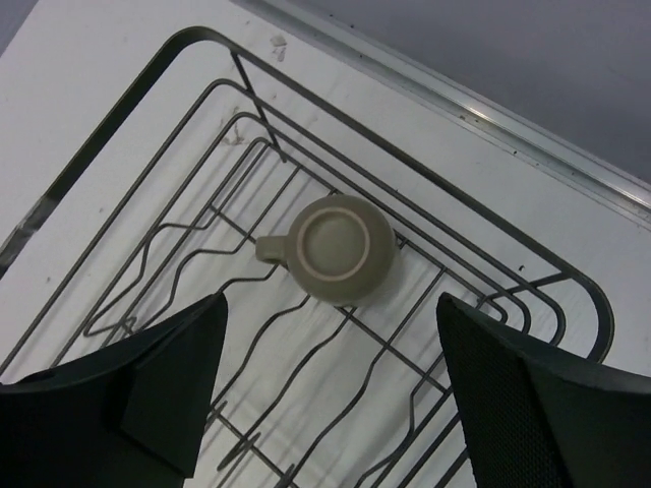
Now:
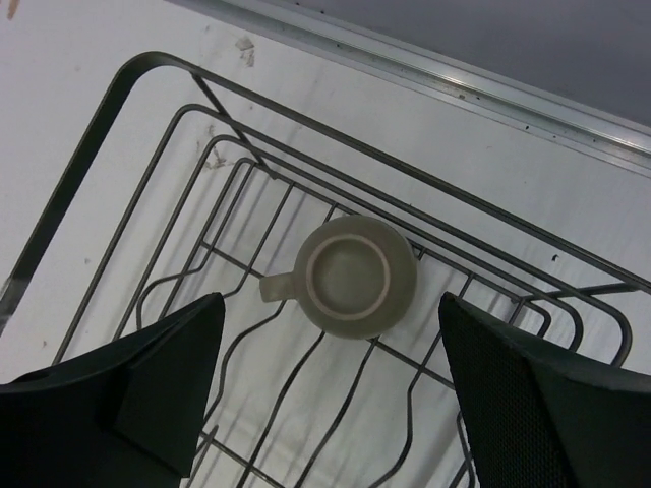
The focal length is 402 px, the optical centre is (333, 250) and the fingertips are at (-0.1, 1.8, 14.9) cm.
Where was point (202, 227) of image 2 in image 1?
[212, 193]
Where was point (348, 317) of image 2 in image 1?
[328, 277]
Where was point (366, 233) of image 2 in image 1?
[356, 209]
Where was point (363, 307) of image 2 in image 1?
[341, 271]
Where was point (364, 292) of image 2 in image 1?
[345, 258]
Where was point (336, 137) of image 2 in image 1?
[350, 125]
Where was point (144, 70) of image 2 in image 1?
[190, 42]
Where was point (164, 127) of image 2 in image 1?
[196, 96]
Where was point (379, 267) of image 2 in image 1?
[361, 238]
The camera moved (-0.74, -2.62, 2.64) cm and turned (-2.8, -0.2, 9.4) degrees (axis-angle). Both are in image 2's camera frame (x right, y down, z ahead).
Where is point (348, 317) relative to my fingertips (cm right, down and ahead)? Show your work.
Same point in image 1: (328, 277)
Lens distortion: small
With the camera's turn undone = (328, 277) rotated by (2.8, 0.2, -9.4) degrees = (332, 258)
Shift in y = 258 - 317 = -59 px
Pixels from centre = 258 - 250 = 8 px
Depth = (focal length * move down - pixels from centre * move ahead) / shift = (402 * (-2.62) - 8 * 2.64) / (-59) = (-1053.24 - 21.12) / (-59) = -1074.36 / (-59) = 18.2 cm
Right of the camera = (x - centre x) * depth / focal length = (348 - 333) * 18.2 / 402 = 0.7 cm
Down from the camera = (y - centre y) * depth / focal length = (317 - 250) * 18.2 / 402 = 3.0 cm
From the fingertips = (right, down, depth) - fingertips = (0.7, 3.0, 18.2) - (-0.1, 1.8, 14.9) = (0.8, 1.2, 3.3) cm
Between the fingers? no
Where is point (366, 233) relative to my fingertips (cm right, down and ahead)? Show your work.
Same point in image 1: (356, 209)
Lens distortion: small
With the camera's turn undone = (356, 209) rotated by (2.8, 0.2, -9.4) degrees = (349, 186)
Shift in y = 186 - 233 = -47 px
Pixels from centre = 186 - 250 = -64 px
Depth = (focal length * move down - pixels from centre * move ahead) / shift = (402 * (-2.62) - (-64) * 2.64) / (-47) = (-1053.24 - (-168.96)) / (-47) = -884.28 / (-47) = 18.8 cm
Right of the camera = (x - centre x) * depth / focal length = (366 - 333) * 18.8 / 402 = 1.5 cm
Down from the camera = (y - centre y) * depth / focal length = (233 - 250) * 18.8 / 402 = -0.8 cm
From the fingertips = (right, down, depth) - fingertips = (1.5, -0.8, 18.8) - (-0.1, 1.8, 14.9) = (1.6, -2.6, 3.9) cm
Between the fingers? no
